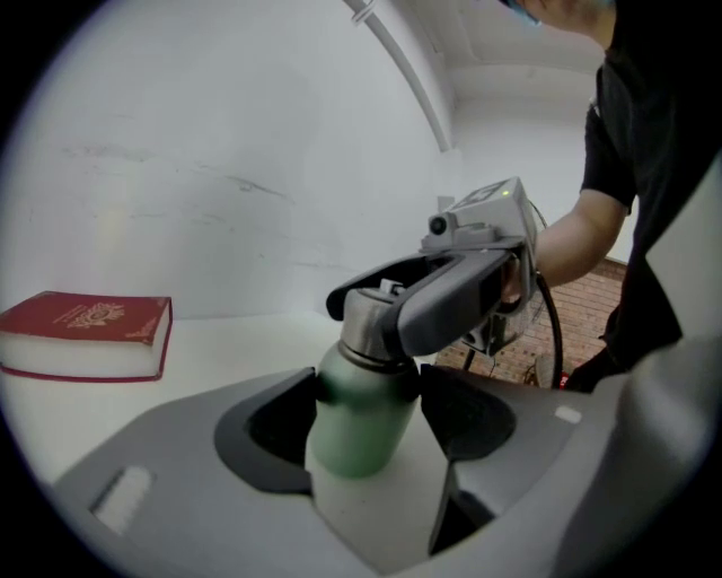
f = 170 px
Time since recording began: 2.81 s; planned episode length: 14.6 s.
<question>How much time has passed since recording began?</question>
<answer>2.81 s have passed since recording began.</answer>
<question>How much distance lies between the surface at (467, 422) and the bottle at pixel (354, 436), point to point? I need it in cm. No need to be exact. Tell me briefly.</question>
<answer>Somewhere around 7 cm.</answer>
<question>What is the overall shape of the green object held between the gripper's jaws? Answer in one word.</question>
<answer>Cylindrical</answer>
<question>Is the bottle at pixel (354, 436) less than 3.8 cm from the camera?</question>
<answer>No</answer>
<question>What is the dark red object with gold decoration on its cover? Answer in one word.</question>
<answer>Book</answer>
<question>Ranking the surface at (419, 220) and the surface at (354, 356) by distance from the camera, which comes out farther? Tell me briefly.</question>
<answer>the surface at (419, 220)</answer>
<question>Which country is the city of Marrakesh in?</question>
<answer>Marrakesh is in Morocco.</answer>
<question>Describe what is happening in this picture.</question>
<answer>One gripper holds a green bottle on a white surface while a person in a black top uses another gripper to grasp its silver lid, with a red book lying nearby.</answer>
